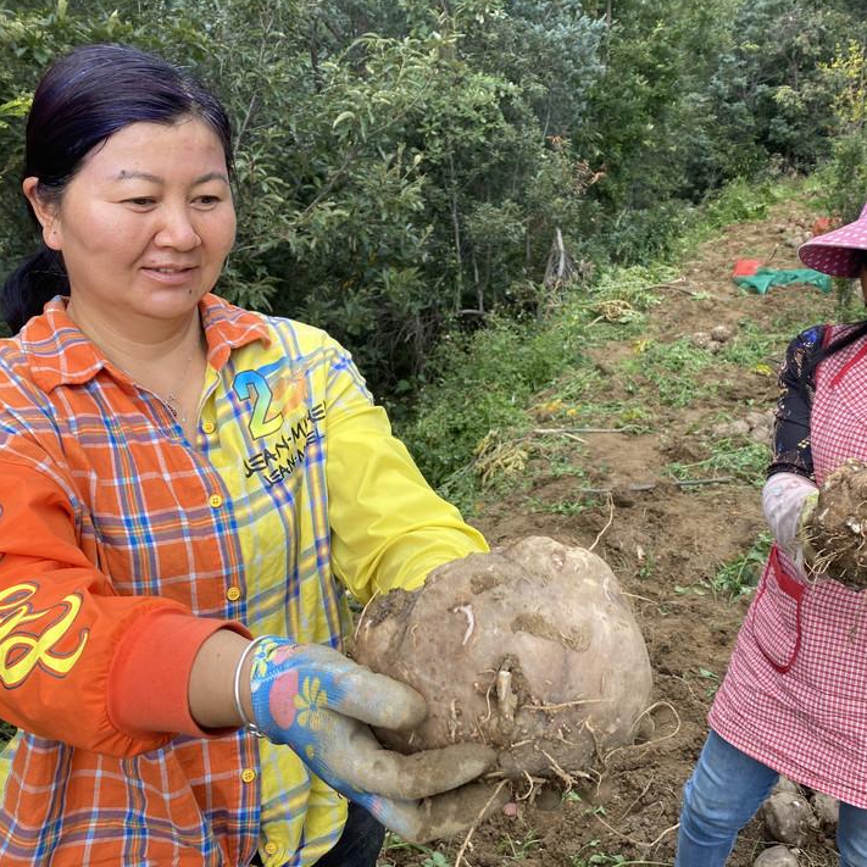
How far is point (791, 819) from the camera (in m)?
2.383
